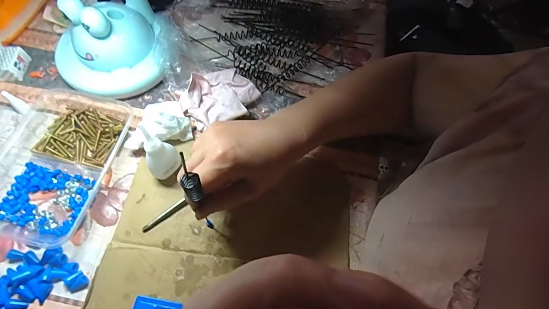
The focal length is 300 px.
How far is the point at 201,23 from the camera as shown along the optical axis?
0.450m

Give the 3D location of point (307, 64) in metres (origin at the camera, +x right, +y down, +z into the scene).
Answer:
(0.047, -0.127, 0.420)

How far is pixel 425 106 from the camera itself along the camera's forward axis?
342 mm

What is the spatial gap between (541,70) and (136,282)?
1.262 ft

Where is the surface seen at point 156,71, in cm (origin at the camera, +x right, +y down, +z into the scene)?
(-14.5, -10.1, 36.6)

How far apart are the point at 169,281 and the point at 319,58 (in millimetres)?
339

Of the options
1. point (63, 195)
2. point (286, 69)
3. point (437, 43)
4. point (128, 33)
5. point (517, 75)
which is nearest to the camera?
point (517, 75)

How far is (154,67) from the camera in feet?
1.190

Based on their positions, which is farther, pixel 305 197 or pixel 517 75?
pixel 305 197

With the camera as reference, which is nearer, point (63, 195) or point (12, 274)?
point (12, 274)

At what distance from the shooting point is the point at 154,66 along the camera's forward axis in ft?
1.189

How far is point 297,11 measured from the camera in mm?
467

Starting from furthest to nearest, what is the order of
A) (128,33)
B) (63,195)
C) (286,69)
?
(286,69) > (128,33) > (63,195)

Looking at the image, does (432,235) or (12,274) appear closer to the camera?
(432,235)

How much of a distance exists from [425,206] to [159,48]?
0.331m

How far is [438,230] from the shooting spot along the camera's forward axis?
9.49 inches

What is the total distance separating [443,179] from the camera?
25.8 centimetres

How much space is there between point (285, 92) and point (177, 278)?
25.7 cm

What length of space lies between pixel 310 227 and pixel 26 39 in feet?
1.555

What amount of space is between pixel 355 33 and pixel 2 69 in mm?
479

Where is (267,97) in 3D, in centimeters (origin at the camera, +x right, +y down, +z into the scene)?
(-0.9, -7.5, 39.3)

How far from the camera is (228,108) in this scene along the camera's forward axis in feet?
1.185

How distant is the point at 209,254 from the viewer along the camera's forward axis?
1.009 feet
